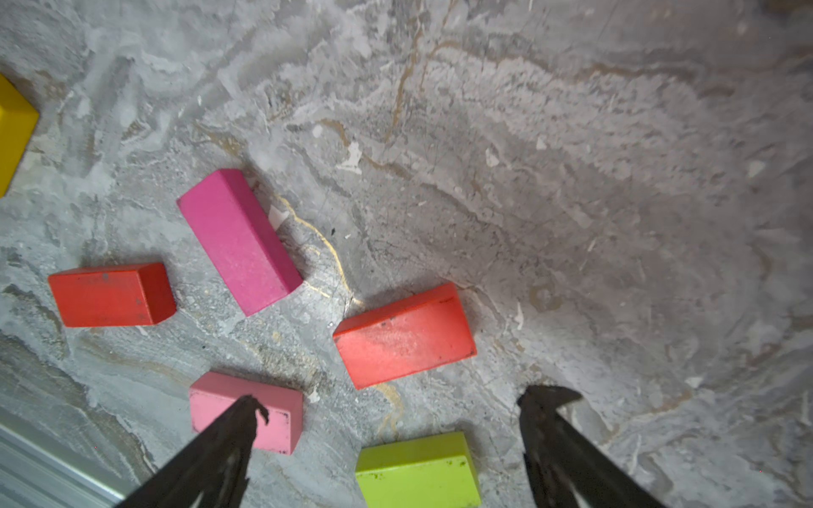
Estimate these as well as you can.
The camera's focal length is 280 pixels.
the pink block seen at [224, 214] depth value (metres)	0.125
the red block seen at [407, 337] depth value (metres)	0.127
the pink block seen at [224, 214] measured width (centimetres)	3.0
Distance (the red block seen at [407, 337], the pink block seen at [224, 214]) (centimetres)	9.5
